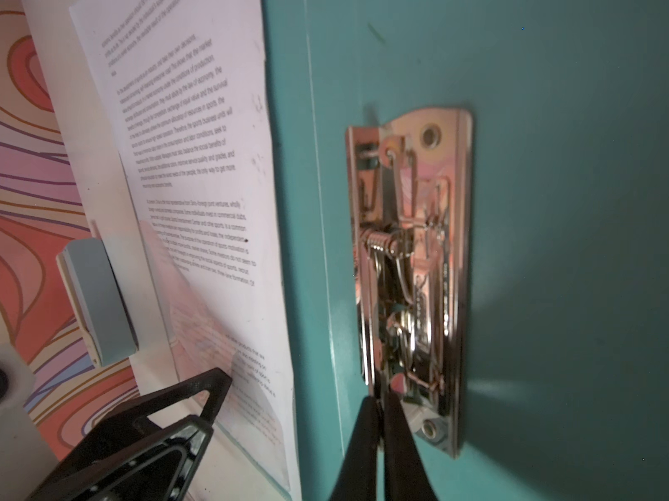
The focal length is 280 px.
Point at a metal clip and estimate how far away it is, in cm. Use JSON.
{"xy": [407, 157], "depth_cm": 7.9}
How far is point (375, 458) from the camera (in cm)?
6.7
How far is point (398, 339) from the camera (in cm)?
9.2
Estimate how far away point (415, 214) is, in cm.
8.0
